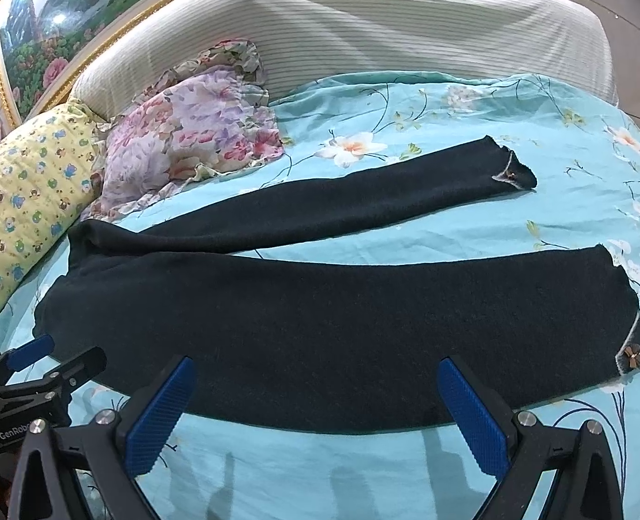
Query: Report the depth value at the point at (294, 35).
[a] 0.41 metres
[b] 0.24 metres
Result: a
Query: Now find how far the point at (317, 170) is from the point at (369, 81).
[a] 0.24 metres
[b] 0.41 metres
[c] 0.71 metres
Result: a
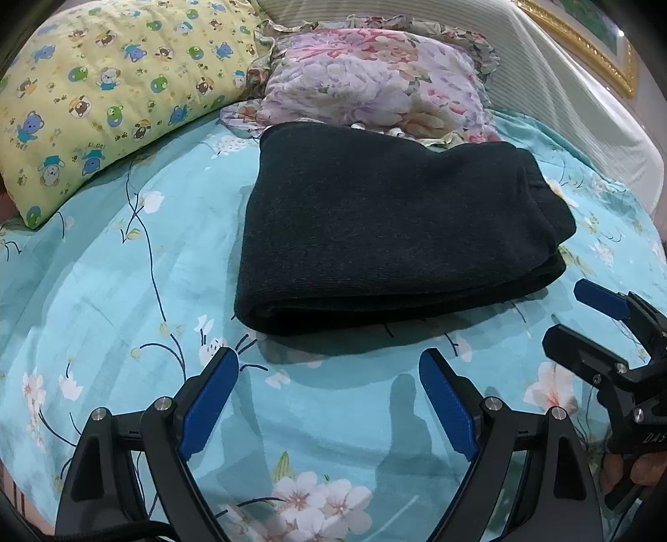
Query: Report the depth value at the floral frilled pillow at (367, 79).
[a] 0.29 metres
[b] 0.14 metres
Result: a
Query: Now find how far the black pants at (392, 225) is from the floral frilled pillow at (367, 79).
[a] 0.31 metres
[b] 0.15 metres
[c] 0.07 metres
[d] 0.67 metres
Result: a
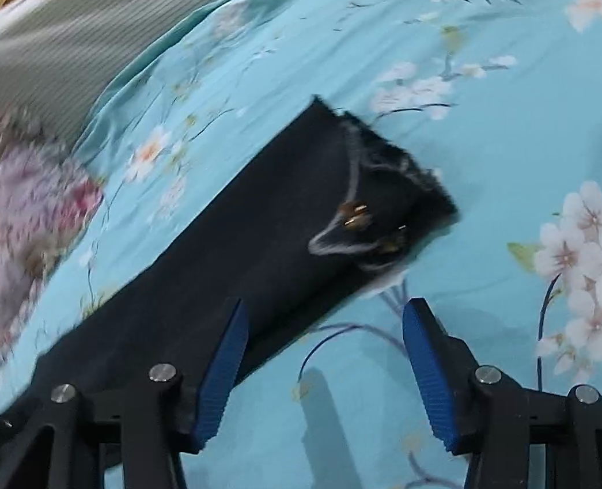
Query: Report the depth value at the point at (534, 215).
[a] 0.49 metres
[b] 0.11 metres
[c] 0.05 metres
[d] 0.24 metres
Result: b
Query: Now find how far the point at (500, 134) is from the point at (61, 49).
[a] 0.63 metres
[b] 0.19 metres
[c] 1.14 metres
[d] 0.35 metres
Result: a
